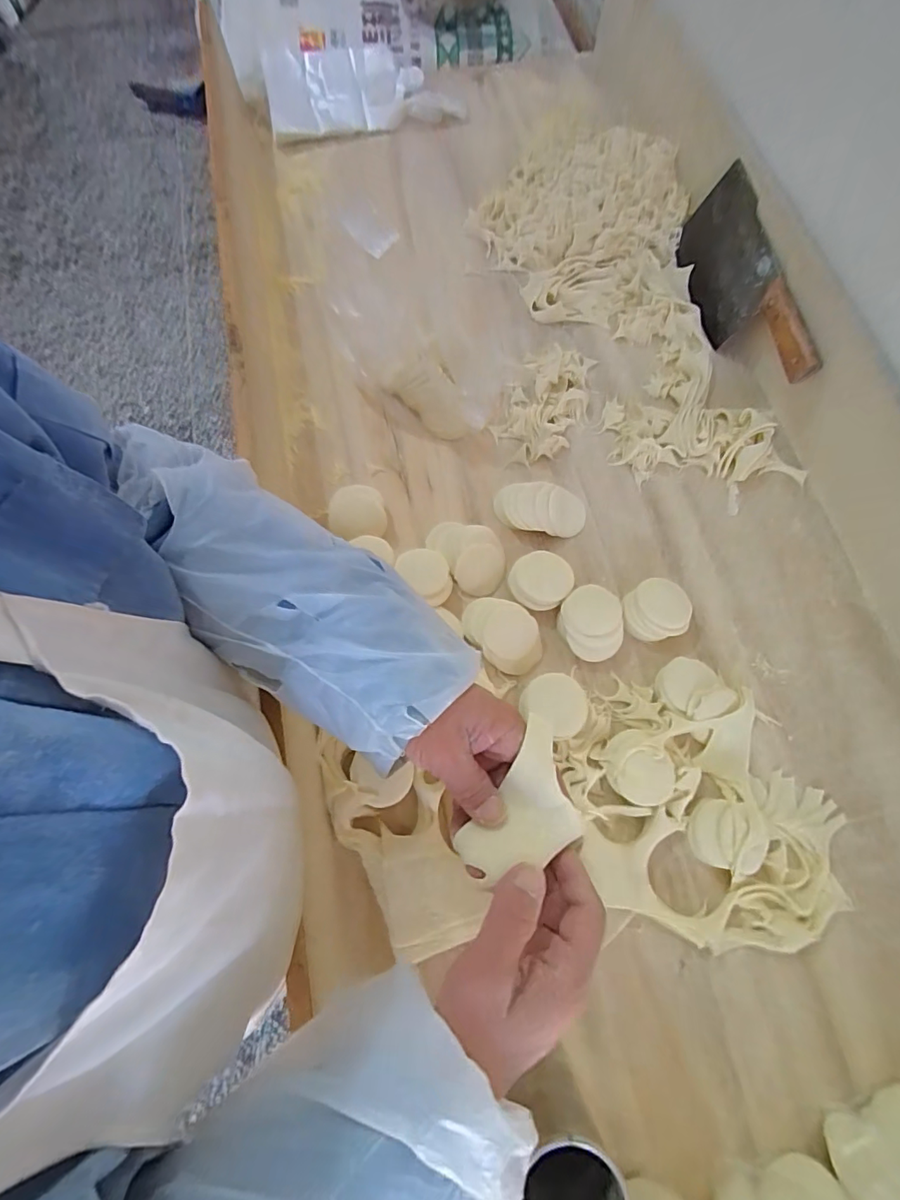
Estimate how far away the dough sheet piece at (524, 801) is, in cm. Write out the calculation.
Endpoints: (548, 726), (461, 863)
Real size ~ 9.5 cm
Apparent size = sqrt((548 - 461)**2 + (863 - 726)**2) = 162 px
Focal length ~ 490 px
Depth = focal length * real size / apparent size = 490 * 9.5 / 162 = 28.7 cm
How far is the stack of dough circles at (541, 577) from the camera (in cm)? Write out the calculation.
Endpoints: (507, 581), (575, 581)
Real size ~ 7.5 cm
Apparent size = 575 - 507 = 68 px
Depth = focal length * real size / apparent size = 490 * 7.5 / 68 = 54.0 cm
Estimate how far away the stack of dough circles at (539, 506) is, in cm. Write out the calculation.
Endpoints: (493, 498), (586, 517)
Real size ~ 11.0 cm
Apparent size = sqrt((586 - 493)**2 + (517 - 498)**2) = 95 px
Depth = focal length * real size / apparent size = 490 * 11.0 / 95 = 56.7 cm
